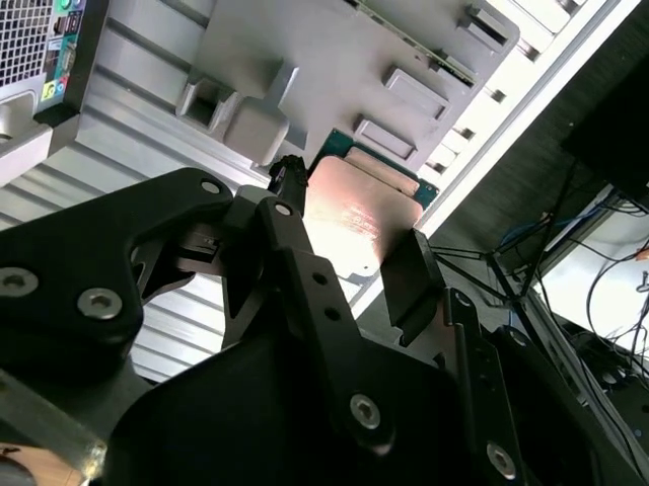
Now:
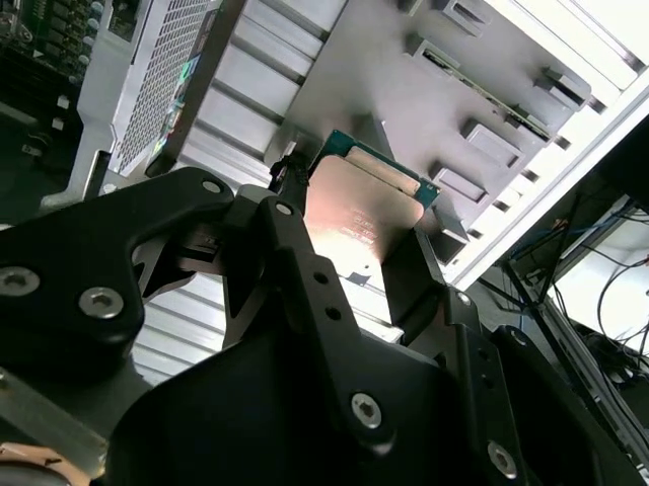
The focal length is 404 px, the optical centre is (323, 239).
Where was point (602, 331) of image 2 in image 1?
[592, 329]
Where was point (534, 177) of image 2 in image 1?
[470, 135]
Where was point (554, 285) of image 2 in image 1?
[540, 279]
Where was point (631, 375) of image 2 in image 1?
[623, 375]
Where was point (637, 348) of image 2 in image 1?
[629, 347]
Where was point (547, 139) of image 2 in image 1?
[471, 84]
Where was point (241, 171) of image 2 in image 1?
[159, 129]
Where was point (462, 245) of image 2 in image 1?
hidden
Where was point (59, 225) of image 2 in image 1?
on the gripper
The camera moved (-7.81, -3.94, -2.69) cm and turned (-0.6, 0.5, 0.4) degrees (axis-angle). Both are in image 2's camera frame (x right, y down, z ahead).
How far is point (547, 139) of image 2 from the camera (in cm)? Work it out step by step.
Match in image 1: (471, 84)
Lens distortion: small
Without the rotation = (471, 84) rotated by (0.6, -0.5, -0.4) degrees = (467, 79)
Disparity in x = 467 - 547 = -80 px
Pixels from centre = 467 - 323 = 144 px
Depth = (focal length · move right - pixels from centre · move ahead) / disparity = (404 · (-7.81) - 144 · (-2.69)) / (-80) = (-3155.24 - (-387.36)) / (-80) = -2767.88 / (-80) = 34.6 cm
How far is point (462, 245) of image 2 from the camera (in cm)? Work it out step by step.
Match in image 1: hidden, so can't triangulate
Estimated depth ≈ 38.2 cm
